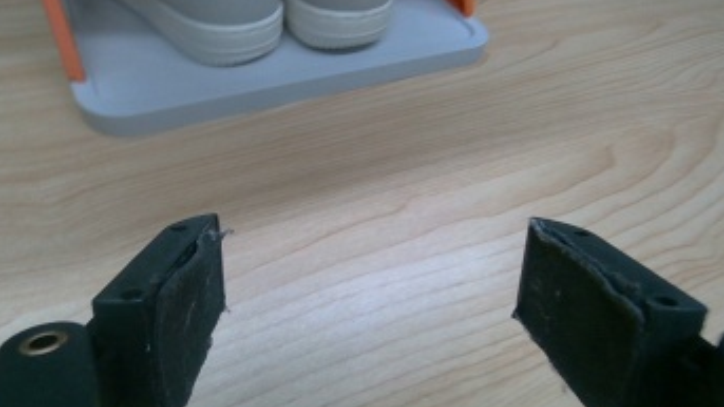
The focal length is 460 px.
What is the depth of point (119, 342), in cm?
6.7
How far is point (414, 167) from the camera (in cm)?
22.4
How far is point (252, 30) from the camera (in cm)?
22.8
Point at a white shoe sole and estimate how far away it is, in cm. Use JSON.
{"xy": [326, 28], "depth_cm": 24.1}
